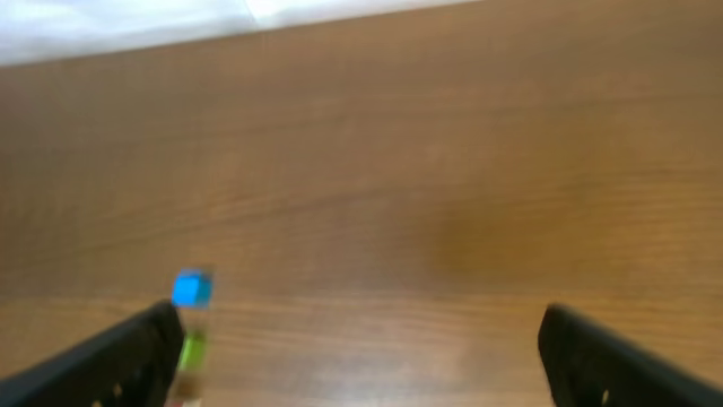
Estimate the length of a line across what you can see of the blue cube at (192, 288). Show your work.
True size ≈ 3.7 cm
Endpoints: (173, 288), (211, 288)
Size in the image = 211 - 173 = 38 px
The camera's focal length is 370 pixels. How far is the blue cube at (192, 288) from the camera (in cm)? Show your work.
Depth = focal length · true size / size in the image = 370 · 3.7 / 38 = 36.0 cm
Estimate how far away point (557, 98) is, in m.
0.403
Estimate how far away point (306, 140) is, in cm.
44.1
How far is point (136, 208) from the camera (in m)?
0.450
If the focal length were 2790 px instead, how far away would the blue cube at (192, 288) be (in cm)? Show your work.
Depth = focal length · true size / size in the image = 2790 · 3.7 / 38 = 271.7 cm
